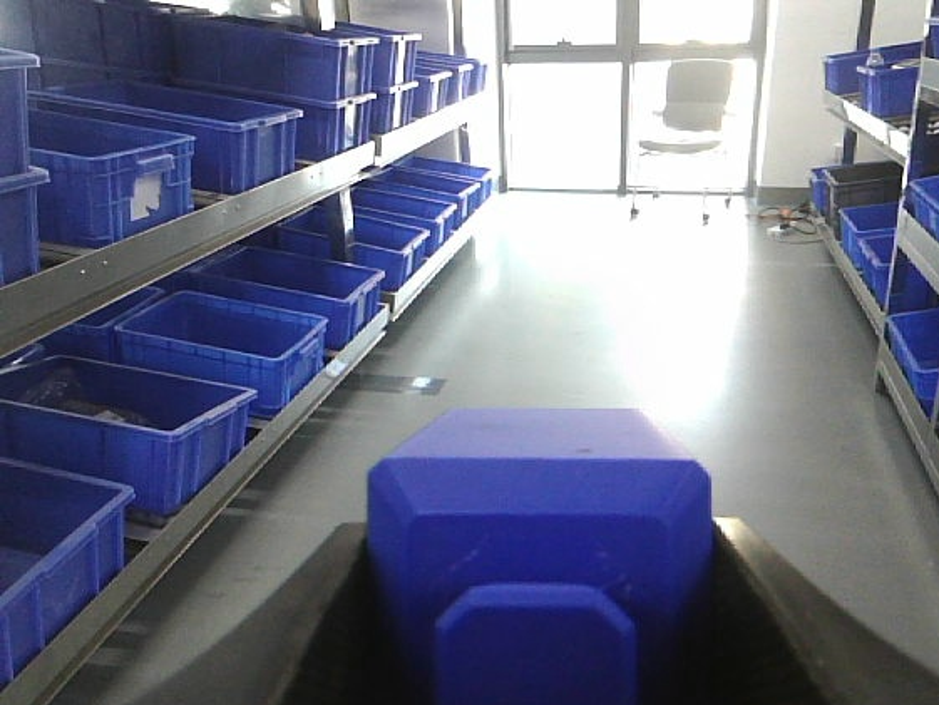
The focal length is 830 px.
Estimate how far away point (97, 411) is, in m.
1.884
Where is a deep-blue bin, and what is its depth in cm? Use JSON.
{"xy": [46, 561], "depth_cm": 124.4}
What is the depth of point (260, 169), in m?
1.901
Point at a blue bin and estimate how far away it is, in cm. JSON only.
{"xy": [347, 305], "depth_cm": 241.0}
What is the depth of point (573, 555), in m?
0.095
